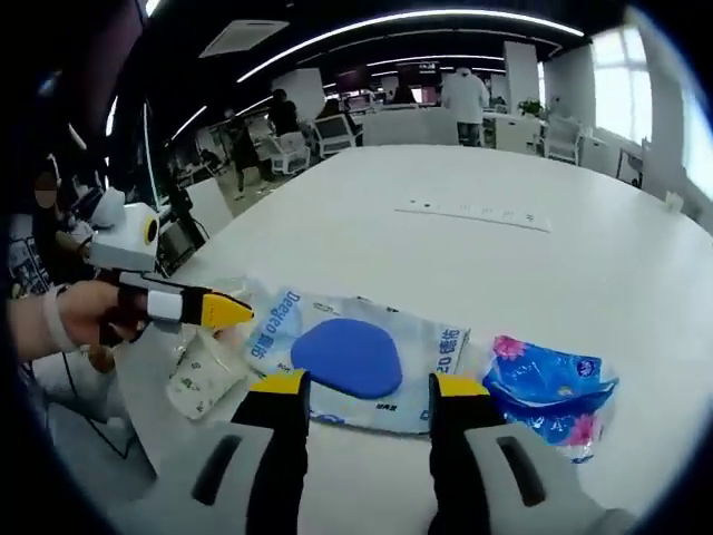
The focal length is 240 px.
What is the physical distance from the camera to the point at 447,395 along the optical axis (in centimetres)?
8.5

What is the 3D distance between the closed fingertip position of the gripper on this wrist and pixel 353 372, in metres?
0.077

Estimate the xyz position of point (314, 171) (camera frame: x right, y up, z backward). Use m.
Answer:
(-0.190, 0.359, -0.782)

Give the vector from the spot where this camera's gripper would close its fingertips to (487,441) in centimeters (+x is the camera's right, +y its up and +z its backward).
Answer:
(2.6, 0.2, 7.6)

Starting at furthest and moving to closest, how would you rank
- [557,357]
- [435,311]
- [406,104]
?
[406,104] → [435,311] → [557,357]

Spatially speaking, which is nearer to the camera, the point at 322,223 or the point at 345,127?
the point at 322,223

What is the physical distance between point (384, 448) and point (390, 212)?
0.376 metres

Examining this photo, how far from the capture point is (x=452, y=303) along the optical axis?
24.3 cm

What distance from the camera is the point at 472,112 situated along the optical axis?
1.872 m

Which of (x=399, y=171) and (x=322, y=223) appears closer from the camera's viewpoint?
(x=322, y=223)

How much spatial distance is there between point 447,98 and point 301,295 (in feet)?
8.743

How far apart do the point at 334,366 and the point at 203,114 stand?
19.571 ft

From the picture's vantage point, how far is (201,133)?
356.6cm

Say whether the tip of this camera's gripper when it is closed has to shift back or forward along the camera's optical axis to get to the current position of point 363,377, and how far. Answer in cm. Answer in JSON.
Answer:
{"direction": "forward", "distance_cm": 5.9}

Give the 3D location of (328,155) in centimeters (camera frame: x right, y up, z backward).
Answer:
(-53.3, 156.4, -289.8)

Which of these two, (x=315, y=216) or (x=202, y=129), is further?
(x=202, y=129)

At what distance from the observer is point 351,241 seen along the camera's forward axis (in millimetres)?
374

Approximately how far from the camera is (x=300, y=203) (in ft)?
1.799

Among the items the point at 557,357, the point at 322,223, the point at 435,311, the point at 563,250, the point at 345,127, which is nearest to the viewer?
the point at 557,357

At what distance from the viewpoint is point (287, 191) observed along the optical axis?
2.174 feet

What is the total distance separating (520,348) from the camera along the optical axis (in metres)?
0.172

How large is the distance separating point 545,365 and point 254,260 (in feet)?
1.463

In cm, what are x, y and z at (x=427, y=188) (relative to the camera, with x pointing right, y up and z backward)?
(13.3, 18.1, -48.9)

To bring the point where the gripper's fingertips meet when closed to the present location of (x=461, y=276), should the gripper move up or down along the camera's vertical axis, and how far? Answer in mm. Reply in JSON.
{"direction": "up", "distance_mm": 47}

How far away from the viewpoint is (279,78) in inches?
141.70

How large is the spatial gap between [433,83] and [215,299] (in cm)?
344.5

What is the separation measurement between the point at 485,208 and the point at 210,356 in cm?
46.5
